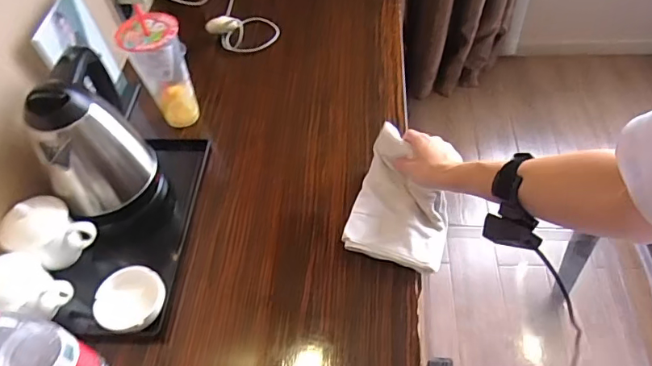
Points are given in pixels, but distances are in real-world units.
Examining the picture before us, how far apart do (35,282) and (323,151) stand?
1.474 feet

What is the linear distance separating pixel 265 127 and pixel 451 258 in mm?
835

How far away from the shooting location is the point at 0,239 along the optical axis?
621 millimetres

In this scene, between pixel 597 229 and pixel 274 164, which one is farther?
pixel 274 164

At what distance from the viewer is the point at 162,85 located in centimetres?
79.7

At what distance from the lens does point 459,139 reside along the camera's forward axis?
6.474 ft

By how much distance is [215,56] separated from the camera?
0.956 m

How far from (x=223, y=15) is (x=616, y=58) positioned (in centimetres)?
177.5

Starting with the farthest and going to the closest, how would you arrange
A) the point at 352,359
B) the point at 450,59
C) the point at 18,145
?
the point at 450,59, the point at 18,145, the point at 352,359

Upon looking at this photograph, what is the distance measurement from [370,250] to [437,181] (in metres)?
0.137

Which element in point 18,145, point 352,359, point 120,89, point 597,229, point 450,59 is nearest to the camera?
point 597,229

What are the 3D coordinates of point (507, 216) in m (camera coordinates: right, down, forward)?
(0.211, 0.039, 0.548)

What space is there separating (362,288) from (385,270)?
0.130 feet

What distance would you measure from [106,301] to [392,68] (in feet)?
2.028

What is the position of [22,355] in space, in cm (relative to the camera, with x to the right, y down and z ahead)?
(-30.2, 17.2, 48.9)

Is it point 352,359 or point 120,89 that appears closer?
point 352,359

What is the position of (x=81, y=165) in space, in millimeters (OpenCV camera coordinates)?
(-332, -23, 670)

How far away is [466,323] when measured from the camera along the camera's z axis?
1437mm

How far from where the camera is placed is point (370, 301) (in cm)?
64.3

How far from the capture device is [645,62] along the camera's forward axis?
1987 mm

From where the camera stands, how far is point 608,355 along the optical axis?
1296mm

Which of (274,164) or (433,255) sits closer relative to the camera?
(433,255)

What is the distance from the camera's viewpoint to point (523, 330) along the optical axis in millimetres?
1404
